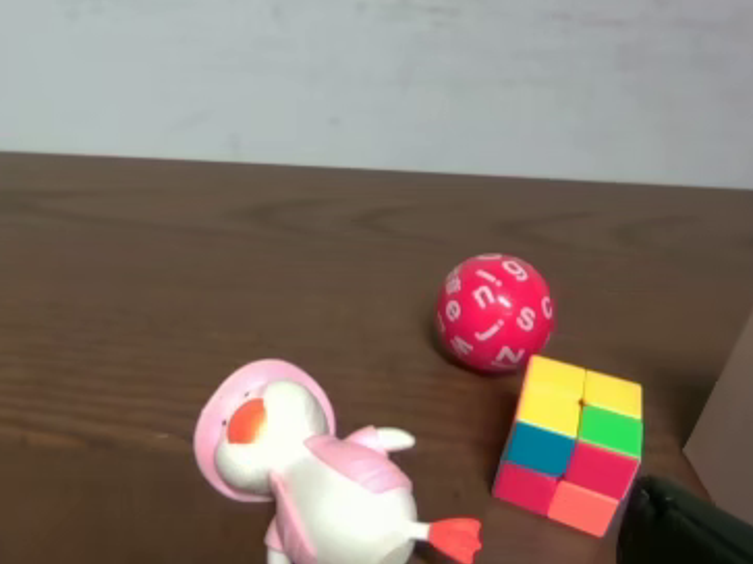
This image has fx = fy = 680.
(1) If the duck stays put and the colour cube located at (567, 469) is nudged so they touch, which way is the colour cube located at (567, 469) nudged, left or right, as the camera sees it?
Solution: Left
(2) Once the photo is flipped left to right, which side of the frame holds the red toy, right or left?
Solution: Left
(3) If this photo were mirrored horizontally, would the duck appear to the left or right of the colour cube located at (567, 469)?
Solution: Right
(4) In a Cartesian frame with y pointing up over the image, would subtracting the y of the colour cube located at (567, 469) from the y of the red toy give a negative or positive number?
Solution: Positive
